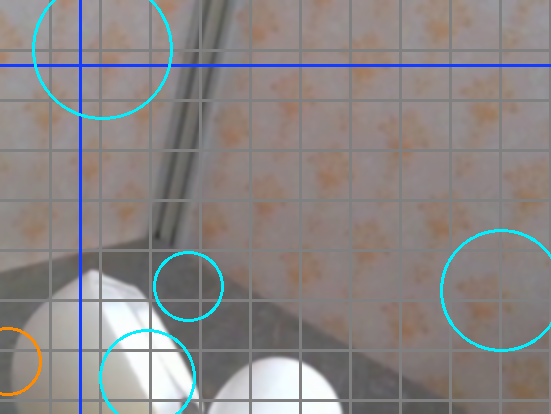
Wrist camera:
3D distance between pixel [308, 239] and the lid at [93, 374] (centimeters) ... 81.0
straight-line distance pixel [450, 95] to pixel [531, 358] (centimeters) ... 27.6
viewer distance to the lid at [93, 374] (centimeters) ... 6.6
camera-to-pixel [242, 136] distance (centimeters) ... 90.7
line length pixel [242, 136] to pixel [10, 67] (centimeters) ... 29.4
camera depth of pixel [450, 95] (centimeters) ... 76.1
